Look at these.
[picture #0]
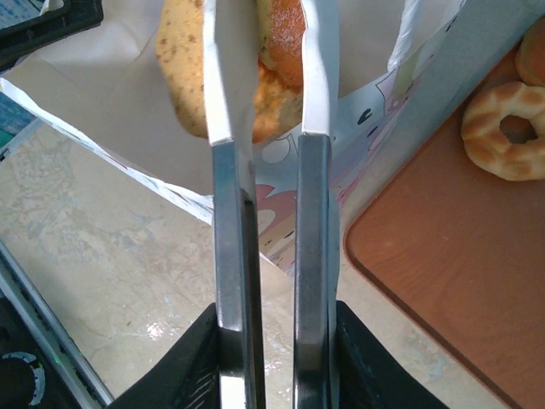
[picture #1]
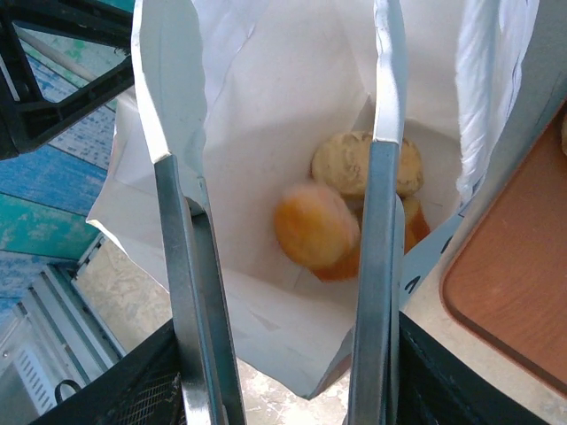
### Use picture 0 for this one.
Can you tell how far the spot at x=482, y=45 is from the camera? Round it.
0.39 metres.

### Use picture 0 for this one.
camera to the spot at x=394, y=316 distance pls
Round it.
0.34 metres.

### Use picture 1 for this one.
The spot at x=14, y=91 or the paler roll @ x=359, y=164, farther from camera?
The paler roll @ x=359, y=164.

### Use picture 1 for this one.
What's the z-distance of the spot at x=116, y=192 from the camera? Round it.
0.15 metres.

